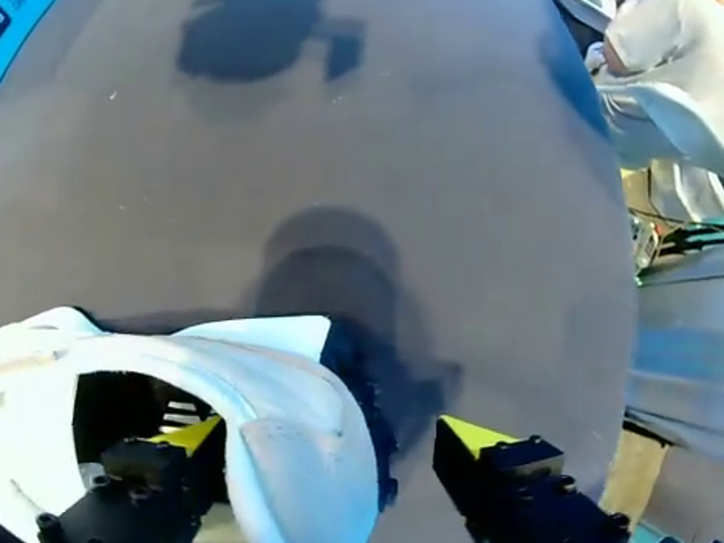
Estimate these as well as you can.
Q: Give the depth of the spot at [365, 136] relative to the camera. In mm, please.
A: 175 millimetres.
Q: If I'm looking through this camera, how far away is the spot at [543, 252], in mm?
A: 182 millimetres.
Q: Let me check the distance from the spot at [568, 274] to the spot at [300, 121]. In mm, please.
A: 189 millimetres.
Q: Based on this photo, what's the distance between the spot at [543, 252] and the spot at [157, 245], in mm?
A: 226 millimetres.
